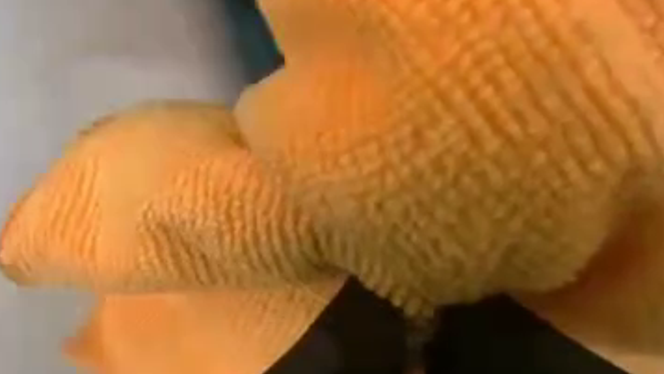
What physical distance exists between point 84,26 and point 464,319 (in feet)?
0.525

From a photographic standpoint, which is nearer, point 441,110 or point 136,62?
point 441,110

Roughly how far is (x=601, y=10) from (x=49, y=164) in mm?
163

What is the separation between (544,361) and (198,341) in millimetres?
86

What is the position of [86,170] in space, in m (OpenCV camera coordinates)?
(-0.046, -0.003, 0.114)

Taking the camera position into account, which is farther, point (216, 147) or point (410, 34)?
point (216, 147)

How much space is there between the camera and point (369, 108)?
0.268 ft

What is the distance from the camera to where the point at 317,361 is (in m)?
0.066

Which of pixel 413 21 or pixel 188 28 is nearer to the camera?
pixel 413 21

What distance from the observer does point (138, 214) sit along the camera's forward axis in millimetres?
105

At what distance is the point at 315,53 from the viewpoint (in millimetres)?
87

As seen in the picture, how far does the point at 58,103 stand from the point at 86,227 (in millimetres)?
91

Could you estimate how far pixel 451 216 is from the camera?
3.20 inches

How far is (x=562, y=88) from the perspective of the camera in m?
0.074

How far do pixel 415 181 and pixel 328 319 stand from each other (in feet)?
0.069

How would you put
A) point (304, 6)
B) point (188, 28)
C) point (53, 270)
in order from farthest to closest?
1. point (188, 28)
2. point (53, 270)
3. point (304, 6)

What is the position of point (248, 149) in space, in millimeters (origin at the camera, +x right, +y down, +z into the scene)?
(-14, -6, 99)

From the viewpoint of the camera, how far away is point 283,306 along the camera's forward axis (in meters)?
0.110

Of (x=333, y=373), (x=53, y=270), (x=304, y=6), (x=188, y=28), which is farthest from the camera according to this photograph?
(x=188, y=28)

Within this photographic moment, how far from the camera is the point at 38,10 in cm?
19.1

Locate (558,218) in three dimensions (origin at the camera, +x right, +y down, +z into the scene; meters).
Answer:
(0.030, 0.004, 0.080)

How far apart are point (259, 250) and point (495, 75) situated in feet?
0.149

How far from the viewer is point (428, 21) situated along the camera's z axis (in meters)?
0.076
